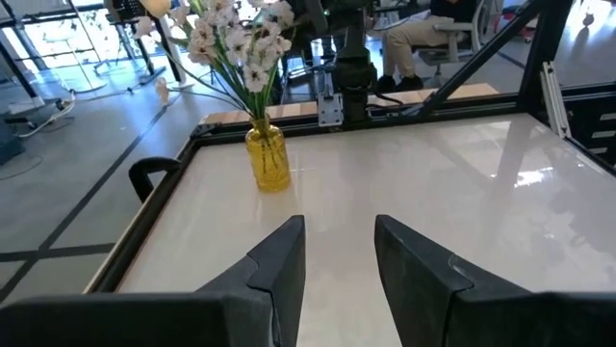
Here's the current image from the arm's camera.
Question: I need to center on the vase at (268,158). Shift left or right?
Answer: left

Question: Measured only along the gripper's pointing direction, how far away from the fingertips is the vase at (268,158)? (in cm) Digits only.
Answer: 39.2

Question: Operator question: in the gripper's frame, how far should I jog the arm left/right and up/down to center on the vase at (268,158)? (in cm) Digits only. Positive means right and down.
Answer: (-8.2, 9.1)

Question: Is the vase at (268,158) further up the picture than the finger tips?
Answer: yes

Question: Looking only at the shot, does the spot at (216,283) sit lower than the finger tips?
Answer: yes

